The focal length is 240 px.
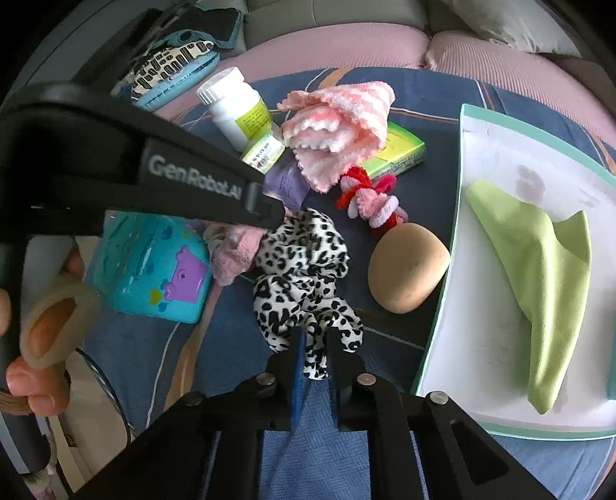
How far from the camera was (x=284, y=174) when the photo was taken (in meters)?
0.176

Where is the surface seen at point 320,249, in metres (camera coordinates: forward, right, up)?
(0.127, 0.004, 0.012)

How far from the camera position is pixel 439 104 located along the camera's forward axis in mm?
182

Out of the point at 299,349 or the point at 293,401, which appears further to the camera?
the point at 299,349

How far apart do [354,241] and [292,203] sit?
0.183ft

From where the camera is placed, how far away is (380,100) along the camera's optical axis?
139 mm

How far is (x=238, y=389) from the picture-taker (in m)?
0.072

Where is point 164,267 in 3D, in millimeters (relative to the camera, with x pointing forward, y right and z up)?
(137, -99, 3)

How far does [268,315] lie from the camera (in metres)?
0.120

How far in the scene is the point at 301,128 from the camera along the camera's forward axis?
161 millimetres

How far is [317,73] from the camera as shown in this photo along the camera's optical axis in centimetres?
27.8

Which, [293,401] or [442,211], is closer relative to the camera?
[293,401]

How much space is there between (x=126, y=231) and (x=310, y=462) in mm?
191

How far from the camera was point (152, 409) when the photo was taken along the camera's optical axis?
0.155 metres

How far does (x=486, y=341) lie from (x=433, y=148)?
15.9 cm

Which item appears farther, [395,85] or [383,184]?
[395,85]

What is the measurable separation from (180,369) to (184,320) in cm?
4.2
